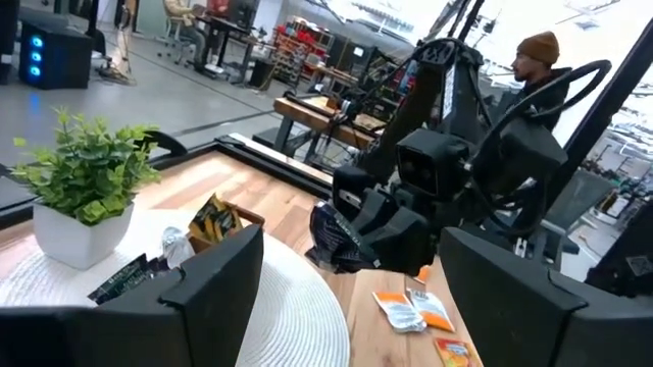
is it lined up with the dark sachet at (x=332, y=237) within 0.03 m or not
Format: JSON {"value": false}
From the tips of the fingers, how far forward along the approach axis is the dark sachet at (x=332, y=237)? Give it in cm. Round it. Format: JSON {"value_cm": 12}
